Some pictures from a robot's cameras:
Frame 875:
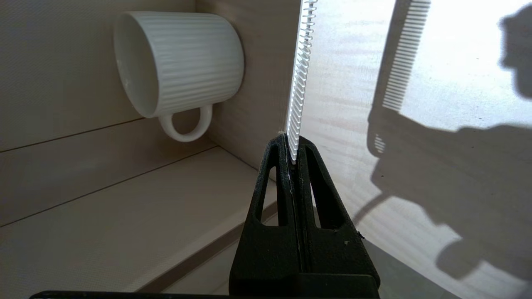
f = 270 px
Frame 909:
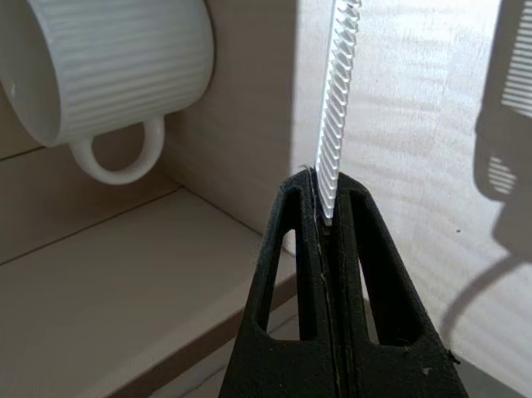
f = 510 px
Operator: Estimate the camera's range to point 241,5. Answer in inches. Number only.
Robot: 10.5
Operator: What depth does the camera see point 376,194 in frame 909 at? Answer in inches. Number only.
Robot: 9.6
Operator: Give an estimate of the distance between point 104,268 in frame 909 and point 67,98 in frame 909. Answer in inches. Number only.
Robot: 4.2
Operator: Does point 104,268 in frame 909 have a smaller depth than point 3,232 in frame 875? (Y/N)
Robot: N
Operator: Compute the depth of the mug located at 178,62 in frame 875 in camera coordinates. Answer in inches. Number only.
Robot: 8.9
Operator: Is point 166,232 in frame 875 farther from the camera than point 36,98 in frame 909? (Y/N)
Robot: N
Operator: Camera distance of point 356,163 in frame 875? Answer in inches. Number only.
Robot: 8.8
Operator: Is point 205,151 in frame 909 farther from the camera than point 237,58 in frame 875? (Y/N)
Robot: Y
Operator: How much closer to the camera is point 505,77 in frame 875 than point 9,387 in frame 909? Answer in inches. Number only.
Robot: 3.2
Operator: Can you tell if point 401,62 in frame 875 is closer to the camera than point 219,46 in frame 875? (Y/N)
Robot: Y
